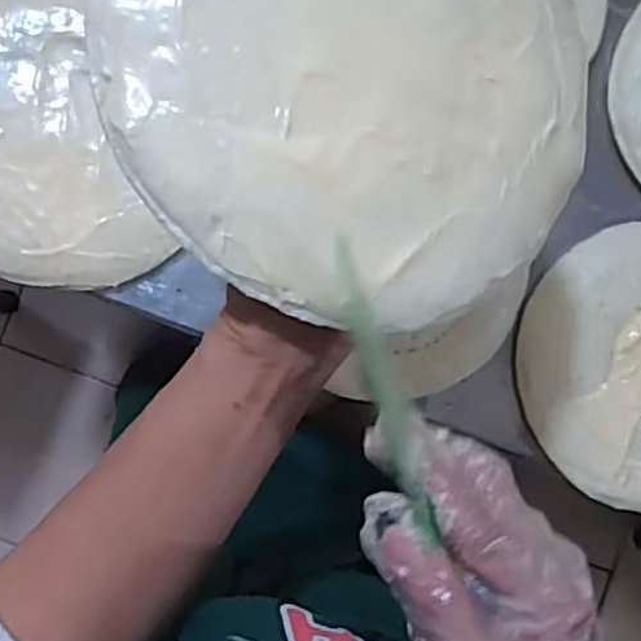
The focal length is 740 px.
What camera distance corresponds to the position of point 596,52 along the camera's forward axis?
53.4 centimetres

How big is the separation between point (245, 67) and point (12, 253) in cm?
30.7

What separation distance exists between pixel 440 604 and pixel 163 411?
0.125m

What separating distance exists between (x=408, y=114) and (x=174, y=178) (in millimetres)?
86

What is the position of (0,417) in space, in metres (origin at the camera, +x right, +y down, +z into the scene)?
(-0.551, 0.165, 1.286)

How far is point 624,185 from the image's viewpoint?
0.540 meters

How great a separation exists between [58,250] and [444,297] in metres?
0.311

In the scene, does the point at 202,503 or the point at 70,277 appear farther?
the point at 70,277

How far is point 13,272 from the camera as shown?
49.1cm

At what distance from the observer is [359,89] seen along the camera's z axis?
0.251 m

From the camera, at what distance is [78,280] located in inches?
19.72

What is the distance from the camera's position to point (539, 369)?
53.1 centimetres

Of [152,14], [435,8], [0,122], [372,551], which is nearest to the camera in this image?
[152,14]

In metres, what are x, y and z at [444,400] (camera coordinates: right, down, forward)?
(0.087, 0.056, 0.536)

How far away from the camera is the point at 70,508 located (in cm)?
30.3

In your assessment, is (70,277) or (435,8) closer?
(435,8)

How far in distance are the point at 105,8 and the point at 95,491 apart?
0.600 ft

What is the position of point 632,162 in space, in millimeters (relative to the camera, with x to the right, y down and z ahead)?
(225, -115, 537)

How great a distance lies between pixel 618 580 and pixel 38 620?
49.93 inches

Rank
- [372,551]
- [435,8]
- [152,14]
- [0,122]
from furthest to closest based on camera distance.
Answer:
[0,122]
[372,551]
[435,8]
[152,14]

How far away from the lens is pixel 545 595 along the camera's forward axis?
28.1 cm

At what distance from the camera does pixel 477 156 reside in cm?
27.5
